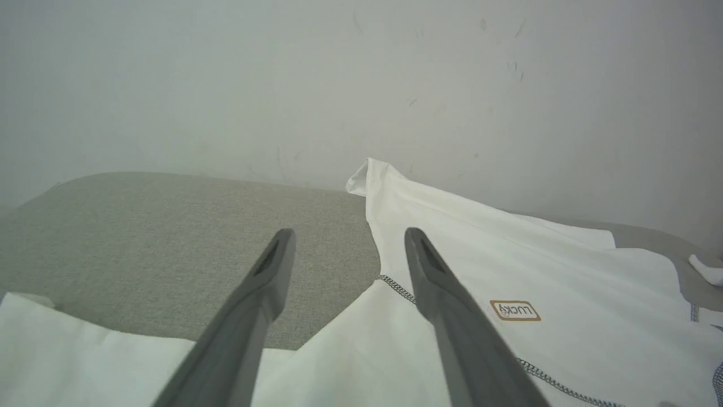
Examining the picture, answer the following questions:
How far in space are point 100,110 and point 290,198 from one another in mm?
429

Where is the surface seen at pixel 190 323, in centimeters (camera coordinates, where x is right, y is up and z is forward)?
(-12.1, -9.2, 20.0)

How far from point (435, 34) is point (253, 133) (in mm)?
367

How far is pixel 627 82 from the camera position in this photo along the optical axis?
1.647ft

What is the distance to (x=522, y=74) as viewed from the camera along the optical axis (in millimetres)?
491

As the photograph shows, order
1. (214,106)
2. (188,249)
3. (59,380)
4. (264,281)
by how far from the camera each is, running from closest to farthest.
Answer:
(264,281) → (59,380) → (188,249) → (214,106)

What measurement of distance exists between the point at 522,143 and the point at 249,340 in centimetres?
62.8

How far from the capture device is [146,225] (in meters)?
0.294

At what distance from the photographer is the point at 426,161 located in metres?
0.576

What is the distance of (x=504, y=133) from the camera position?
54.9 cm

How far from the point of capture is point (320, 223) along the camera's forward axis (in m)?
0.337

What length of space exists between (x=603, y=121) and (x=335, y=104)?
53.2 cm

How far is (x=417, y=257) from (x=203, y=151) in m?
0.575

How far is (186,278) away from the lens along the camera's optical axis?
23.6 cm

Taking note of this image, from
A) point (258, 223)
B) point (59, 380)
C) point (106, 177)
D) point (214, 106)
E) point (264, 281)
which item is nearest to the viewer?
point (264, 281)

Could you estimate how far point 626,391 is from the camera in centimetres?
19.5

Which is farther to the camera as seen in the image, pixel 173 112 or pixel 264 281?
pixel 173 112

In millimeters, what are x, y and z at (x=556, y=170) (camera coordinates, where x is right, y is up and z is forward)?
(428, 56, 596)

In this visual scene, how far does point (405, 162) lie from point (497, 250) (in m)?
0.293

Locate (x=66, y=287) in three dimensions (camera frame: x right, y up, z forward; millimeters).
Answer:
(-236, -74, 216)

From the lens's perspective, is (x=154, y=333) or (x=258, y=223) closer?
(x=154, y=333)

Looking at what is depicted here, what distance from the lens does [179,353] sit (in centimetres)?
17.8

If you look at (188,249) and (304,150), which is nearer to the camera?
(188,249)
